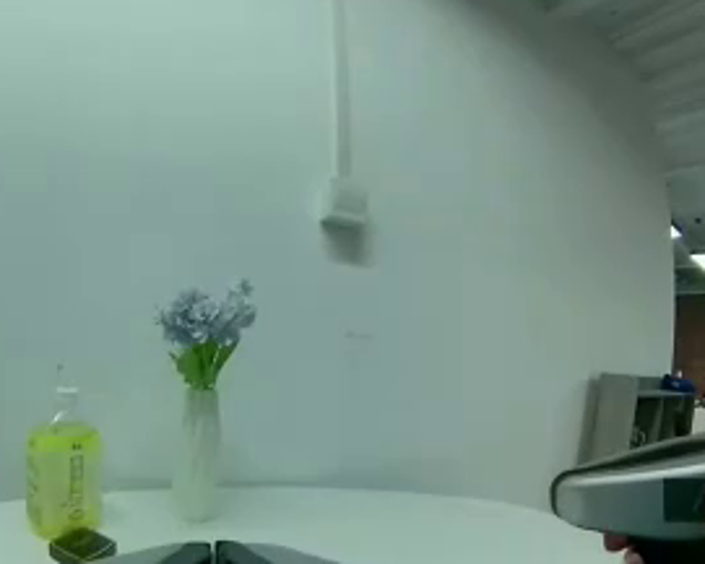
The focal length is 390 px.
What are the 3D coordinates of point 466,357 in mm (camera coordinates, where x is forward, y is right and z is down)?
(1023, 293, 182)

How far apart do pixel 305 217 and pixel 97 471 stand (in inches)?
24.25

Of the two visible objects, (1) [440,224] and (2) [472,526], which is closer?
(2) [472,526]

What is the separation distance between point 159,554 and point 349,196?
79.2 cm

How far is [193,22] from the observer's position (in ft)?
2.46

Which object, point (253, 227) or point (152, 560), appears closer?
point (152, 560)

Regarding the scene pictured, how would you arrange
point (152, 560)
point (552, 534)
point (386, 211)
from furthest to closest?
point (386, 211)
point (552, 534)
point (152, 560)

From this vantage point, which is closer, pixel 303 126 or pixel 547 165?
pixel 303 126

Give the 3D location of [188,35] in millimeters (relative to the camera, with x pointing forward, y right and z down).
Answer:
(739, -304, -541)

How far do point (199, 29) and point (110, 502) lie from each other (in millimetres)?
958

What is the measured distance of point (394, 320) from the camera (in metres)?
0.91

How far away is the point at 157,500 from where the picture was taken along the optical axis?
1.757 feet

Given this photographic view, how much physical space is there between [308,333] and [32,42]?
0.82 metres

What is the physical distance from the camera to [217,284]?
2.305 ft

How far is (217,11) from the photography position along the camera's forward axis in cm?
78.3

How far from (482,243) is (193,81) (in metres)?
0.80

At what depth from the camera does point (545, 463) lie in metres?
1.19

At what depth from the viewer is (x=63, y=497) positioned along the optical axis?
354 mm

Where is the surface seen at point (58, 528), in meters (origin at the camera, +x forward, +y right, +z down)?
(0.341, -0.358, 0.319)

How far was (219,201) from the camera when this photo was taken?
28.60 inches

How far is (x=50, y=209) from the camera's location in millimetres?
555

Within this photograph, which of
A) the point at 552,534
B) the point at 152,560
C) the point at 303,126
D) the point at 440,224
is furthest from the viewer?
the point at 440,224

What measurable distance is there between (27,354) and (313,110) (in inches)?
30.34
